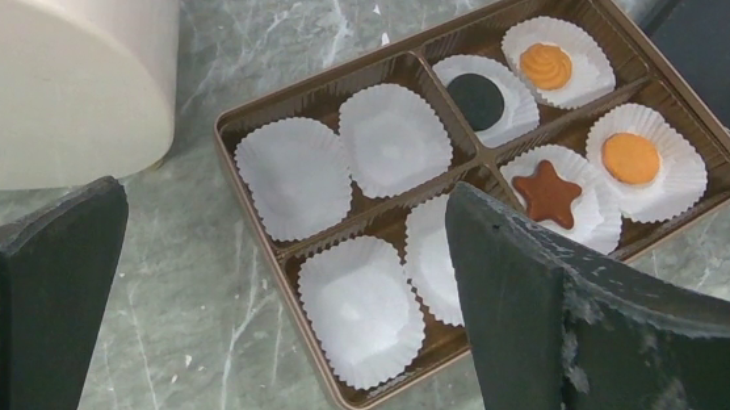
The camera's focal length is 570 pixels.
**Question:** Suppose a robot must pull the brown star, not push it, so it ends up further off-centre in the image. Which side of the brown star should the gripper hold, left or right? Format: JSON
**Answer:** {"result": "right"}

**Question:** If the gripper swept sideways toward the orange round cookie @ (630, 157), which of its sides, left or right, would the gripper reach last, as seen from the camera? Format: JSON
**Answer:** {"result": "right"}

